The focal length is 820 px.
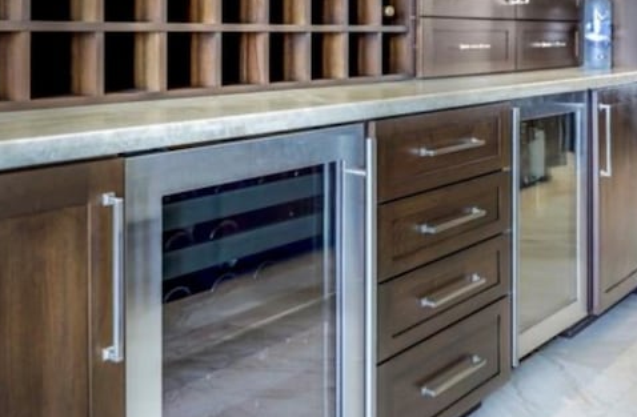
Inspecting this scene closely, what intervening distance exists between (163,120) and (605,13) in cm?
209

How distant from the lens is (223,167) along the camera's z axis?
1.14m

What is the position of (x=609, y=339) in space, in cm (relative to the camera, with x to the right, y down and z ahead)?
(86, 38, 243)

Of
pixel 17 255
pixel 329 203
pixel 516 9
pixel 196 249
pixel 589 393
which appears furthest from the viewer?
pixel 516 9

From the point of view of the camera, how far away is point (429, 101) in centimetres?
154

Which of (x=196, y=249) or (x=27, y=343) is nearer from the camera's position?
(x=27, y=343)

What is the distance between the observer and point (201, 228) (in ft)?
3.88

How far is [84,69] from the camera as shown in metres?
1.30

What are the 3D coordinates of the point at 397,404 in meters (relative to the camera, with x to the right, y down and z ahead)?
(0.15, 0.37, 1.55)

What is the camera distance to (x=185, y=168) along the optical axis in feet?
3.57

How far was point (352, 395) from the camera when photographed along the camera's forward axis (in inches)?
58.3

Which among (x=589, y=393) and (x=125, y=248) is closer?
(x=125, y=248)

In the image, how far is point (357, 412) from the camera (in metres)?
1.49

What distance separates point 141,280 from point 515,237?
1.12 metres

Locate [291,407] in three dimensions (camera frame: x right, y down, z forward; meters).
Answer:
(-0.05, 0.34, 1.41)

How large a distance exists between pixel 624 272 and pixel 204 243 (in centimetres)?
177

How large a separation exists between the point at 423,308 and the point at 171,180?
708 mm

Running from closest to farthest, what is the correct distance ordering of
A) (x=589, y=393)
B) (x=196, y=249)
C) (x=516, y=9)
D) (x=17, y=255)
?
(x=17, y=255) → (x=196, y=249) → (x=589, y=393) → (x=516, y=9)

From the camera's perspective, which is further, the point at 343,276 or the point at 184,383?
the point at 343,276

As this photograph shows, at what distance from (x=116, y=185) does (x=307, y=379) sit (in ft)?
1.94

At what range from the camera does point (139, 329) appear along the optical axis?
1.05 meters

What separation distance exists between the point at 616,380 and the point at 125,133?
1.58m

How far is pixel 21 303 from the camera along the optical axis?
3.03 feet
